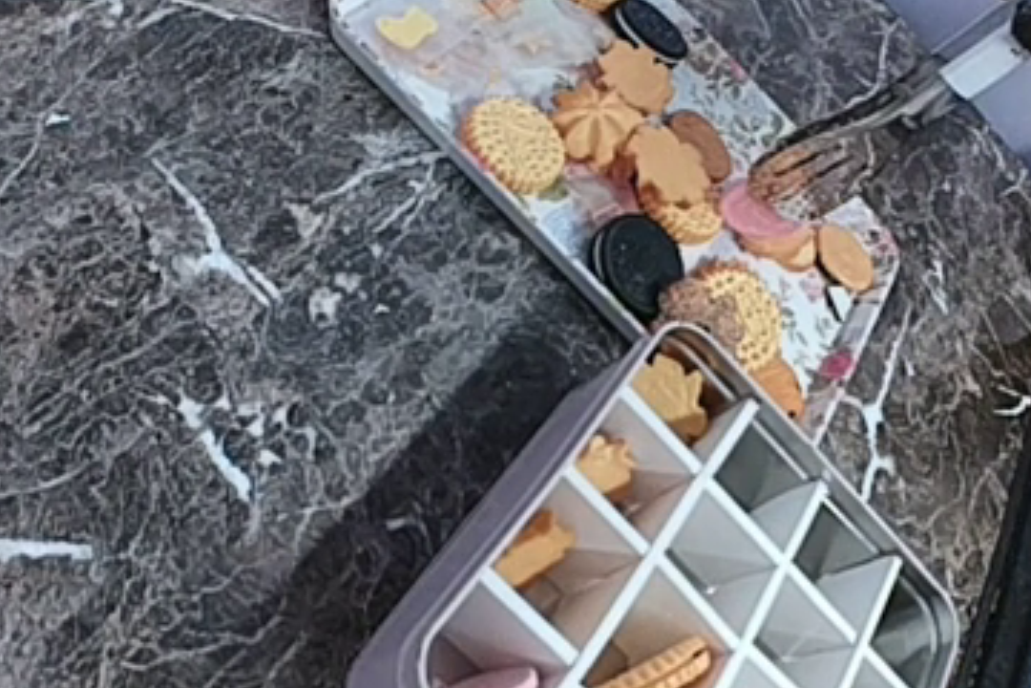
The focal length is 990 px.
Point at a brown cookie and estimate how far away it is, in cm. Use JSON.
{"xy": [631, 73], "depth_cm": 47.1}
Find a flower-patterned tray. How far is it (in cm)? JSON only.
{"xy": [829, 322], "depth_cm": 50.4}
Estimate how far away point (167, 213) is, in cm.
32.1
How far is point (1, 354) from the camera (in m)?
0.268
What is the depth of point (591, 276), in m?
0.406
